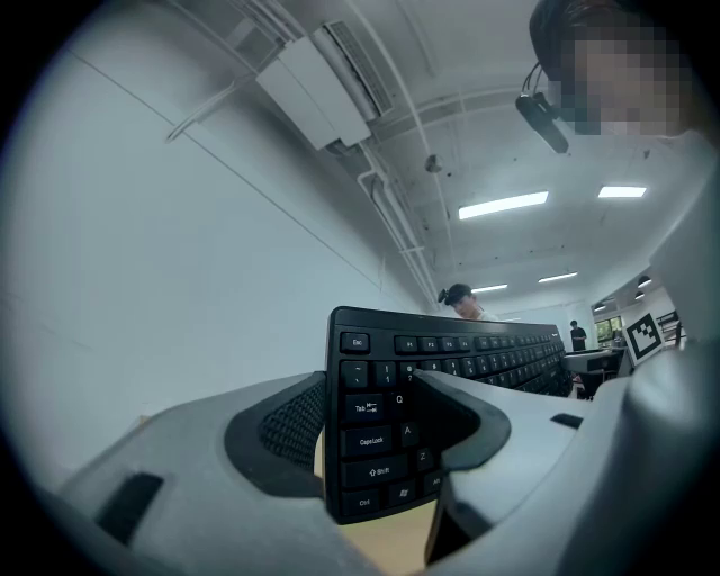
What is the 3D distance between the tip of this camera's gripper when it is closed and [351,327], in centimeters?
2.9

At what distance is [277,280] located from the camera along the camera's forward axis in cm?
98.0

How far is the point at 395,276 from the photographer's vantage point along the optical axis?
279.1cm

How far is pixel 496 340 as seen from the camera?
0.131 m

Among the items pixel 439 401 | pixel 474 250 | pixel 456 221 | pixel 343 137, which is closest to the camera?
pixel 439 401

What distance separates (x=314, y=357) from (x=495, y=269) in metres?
4.068

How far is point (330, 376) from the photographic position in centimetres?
10.0

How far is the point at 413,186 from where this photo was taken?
6.949 ft

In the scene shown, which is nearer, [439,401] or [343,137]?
[439,401]

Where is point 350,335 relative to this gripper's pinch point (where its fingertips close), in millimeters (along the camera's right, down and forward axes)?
(-12, -22, 0)

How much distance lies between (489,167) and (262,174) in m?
2.577

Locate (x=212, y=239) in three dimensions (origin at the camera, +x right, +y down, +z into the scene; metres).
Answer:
(-0.701, -0.237, 0.664)

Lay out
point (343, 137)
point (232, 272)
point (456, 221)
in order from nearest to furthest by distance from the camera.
point (232, 272) < point (343, 137) < point (456, 221)

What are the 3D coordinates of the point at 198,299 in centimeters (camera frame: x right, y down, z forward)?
(-70.1, 5.3, 59.4)

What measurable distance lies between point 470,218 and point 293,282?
2.865 meters

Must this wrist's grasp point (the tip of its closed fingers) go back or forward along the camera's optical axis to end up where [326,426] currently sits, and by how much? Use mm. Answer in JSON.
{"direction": "back", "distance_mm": 20}

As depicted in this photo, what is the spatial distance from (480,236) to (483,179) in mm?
1140

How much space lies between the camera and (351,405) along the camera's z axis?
0.095m

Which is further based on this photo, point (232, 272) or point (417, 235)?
point (417, 235)

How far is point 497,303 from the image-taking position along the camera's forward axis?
367.0cm

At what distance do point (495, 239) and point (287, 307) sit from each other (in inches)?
137.60

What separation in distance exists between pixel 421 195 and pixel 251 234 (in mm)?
2313

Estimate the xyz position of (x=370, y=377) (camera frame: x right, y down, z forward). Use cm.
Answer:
(0.9, 5.9, 10.4)

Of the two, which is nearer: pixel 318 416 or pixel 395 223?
pixel 318 416

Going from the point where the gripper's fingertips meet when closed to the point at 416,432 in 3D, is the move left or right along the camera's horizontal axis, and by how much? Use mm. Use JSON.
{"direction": "right", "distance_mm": 34}

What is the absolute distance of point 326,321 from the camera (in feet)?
4.288

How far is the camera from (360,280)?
184.0 cm
